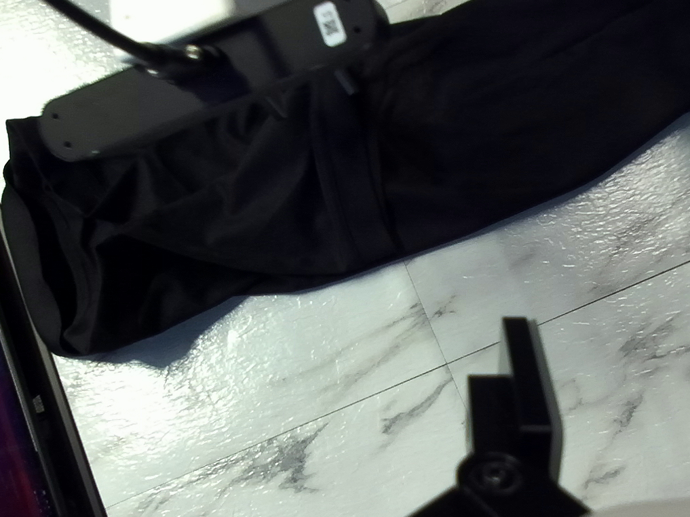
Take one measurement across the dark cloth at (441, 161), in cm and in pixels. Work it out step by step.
True span ≈ 19.0 cm
Edges: (403, 25), (463, 236)
Apparent span = sqrt((463 - 403)^2 + (236 - 25)^2) = 219 px
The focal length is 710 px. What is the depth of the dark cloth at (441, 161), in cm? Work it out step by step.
Depth = focal length * true span / apparent span = 710 * 19.0 / 219 = 61.6 cm
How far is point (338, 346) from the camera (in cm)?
58.9
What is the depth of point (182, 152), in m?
0.596
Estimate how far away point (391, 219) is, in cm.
58.0
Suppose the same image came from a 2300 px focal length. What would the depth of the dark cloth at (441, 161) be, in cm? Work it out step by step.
Depth = focal length * true span / apparent span = 2300 * 19.0 / 219 = 199.5 cm
